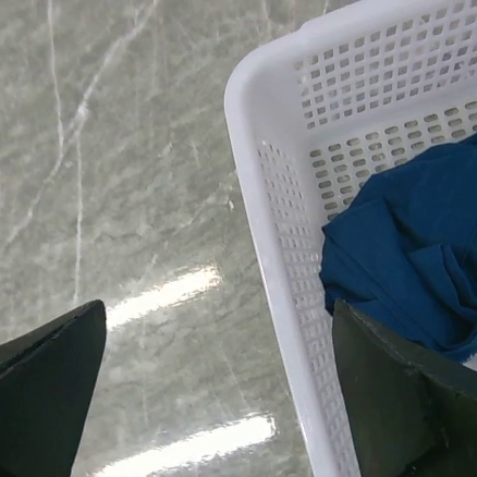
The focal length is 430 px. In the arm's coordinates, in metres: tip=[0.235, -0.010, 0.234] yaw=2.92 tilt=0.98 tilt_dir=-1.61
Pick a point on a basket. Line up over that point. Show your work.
Basket: pixel (268, 185)
Where the gripper would land: (276, 304)
Offset right in the picture ≈ -0.007 m
Offset up in the picture ≈ 0.078 m
Picture right, in the arm's axes = (cos(yaw), sin(yaw)) = (cos(2.92), sin(2.92)) = (-0.976, 0.220)
Picture up, in the arm's axes = (-sin(yaw), cos(yaw)) = (-0.220, -0.976)
Move = offset right × picture right + offset up × picture up = -0.007 × (-0.976, 0.220) + 0.078 × (-0.220, -0.976) = (-0.010, -0.078) m
Target = tip + move = (0.235, -0.010) + (-0.010, -0.078) = (0.225, -0.088) m
Distance to move = √((-0.010)² + (-0.078)²) = 0.079 m
Lined up before moving (within 0.02 m)? 0.079 ≥ 0.02, so no
